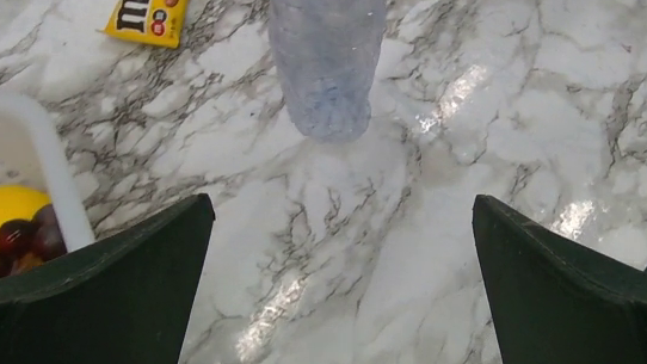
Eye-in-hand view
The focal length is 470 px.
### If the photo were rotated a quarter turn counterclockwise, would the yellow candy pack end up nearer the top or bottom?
Bottom

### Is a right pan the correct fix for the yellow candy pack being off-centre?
No

